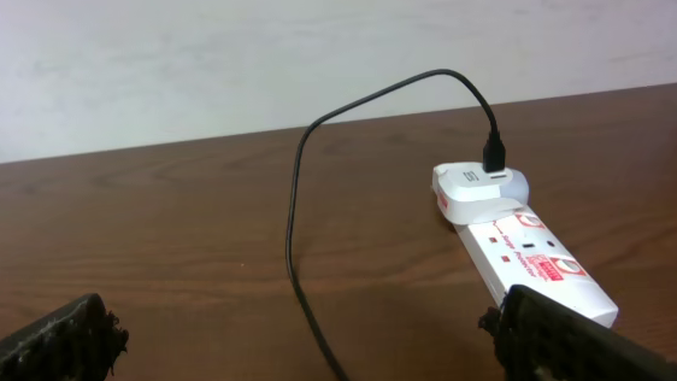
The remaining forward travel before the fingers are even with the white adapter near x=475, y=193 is 22 centimeters.
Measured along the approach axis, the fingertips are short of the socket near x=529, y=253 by 18 centimeters.
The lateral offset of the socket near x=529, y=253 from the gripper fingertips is 18 centimeters to the right.
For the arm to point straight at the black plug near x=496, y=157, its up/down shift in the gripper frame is 5 centimeters down.
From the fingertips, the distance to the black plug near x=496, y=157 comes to 30 centimeters.
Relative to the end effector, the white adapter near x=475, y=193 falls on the right.
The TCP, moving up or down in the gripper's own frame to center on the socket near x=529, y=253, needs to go 10 centimeters down.
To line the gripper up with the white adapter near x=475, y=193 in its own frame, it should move 15 centimeters to the right and 7 centimeters down.
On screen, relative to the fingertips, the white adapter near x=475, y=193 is higher.
